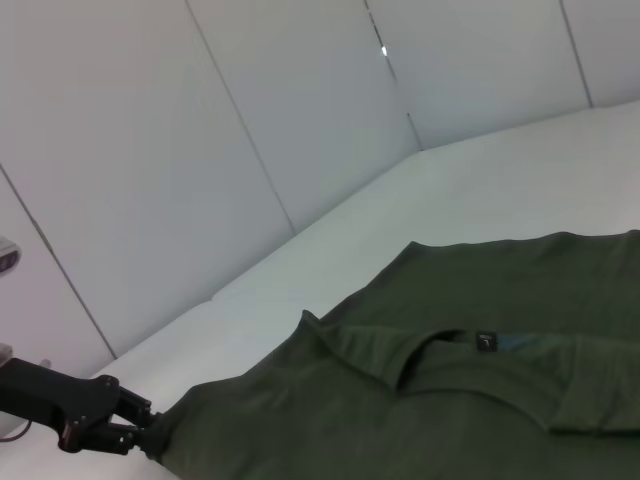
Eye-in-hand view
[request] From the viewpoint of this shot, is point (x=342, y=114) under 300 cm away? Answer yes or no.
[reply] yes
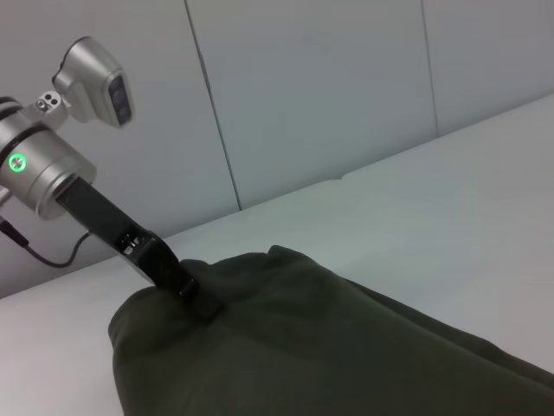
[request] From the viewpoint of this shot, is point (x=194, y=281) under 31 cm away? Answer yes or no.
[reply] no
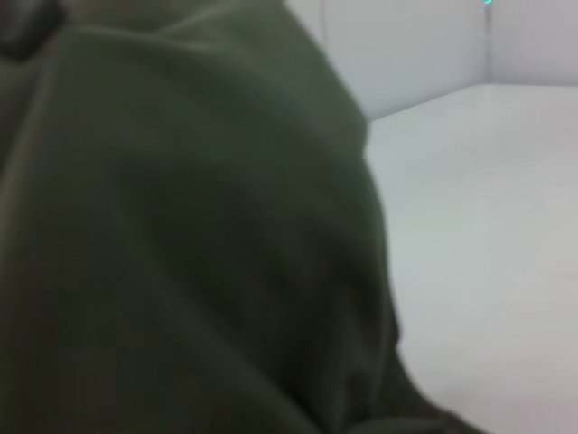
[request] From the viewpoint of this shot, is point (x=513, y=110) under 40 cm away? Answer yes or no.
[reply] no
